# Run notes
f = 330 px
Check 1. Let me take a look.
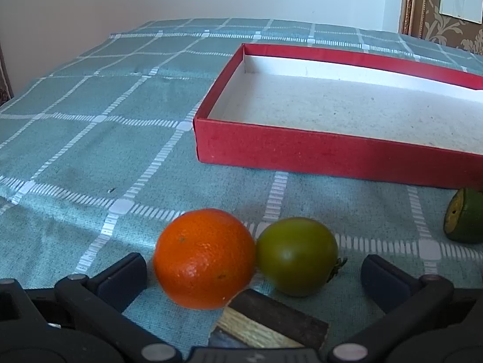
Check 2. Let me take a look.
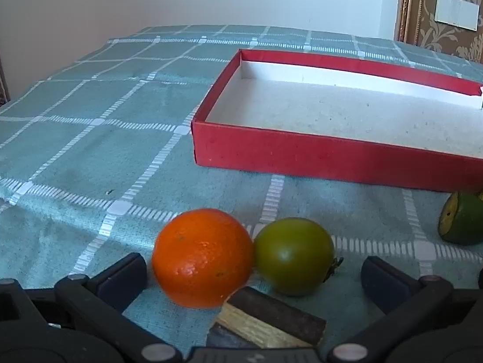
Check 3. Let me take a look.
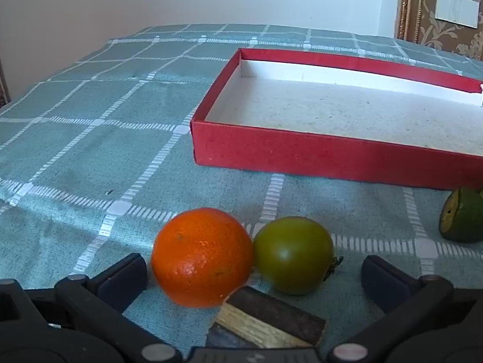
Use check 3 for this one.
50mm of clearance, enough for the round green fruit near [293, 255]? yes
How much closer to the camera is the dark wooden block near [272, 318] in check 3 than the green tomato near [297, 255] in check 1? 26mm
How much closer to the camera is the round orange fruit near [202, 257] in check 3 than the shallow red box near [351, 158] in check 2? 76mm
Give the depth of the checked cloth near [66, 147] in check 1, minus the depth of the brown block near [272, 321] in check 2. 139mm
